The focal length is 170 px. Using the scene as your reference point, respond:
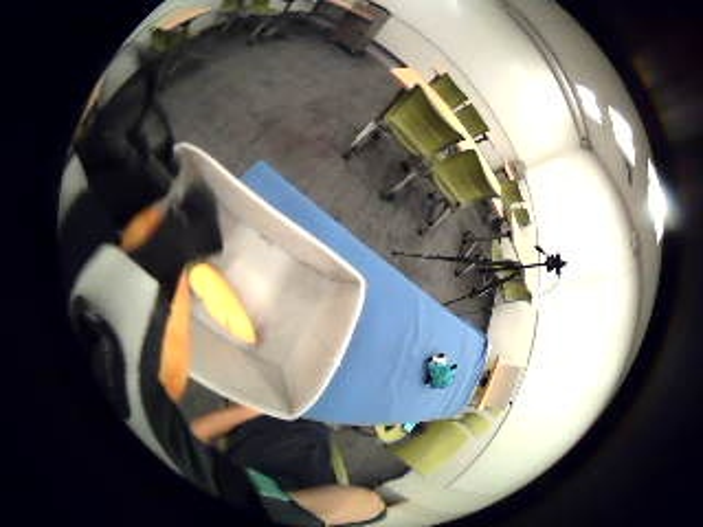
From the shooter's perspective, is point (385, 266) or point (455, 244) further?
point (455, 244)

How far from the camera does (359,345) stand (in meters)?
0.324

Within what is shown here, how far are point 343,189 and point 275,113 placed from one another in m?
1.000

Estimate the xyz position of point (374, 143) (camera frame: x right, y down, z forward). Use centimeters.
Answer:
(17.2, -106.8, 142.0)

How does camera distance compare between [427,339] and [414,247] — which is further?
[414,247]

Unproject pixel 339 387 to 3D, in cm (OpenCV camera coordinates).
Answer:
(-3.8, 29.0, 29.4)

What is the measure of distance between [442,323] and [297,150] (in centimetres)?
137.4

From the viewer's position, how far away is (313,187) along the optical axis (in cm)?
108.7

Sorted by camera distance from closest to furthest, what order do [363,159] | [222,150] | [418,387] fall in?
[418,387] → [222,150] → [363,159]

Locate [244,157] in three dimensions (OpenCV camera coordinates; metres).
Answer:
(-0.772, -0.669, 0.897)

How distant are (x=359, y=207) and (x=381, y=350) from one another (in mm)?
1025

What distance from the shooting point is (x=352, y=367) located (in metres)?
0.312

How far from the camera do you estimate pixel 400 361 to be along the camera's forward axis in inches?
13.67

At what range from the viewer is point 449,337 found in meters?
0.402

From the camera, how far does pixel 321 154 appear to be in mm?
1163

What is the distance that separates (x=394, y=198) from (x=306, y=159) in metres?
0.771

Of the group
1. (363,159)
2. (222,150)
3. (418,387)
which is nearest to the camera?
(418,387)

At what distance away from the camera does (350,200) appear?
1178mm

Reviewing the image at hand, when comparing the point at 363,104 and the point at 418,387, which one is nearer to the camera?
the point at 418,387

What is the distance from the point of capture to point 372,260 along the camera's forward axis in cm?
37.0

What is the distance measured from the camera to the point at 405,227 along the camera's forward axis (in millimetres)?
1319

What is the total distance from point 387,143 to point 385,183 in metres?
0.545

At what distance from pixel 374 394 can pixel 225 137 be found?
1668 millimetres
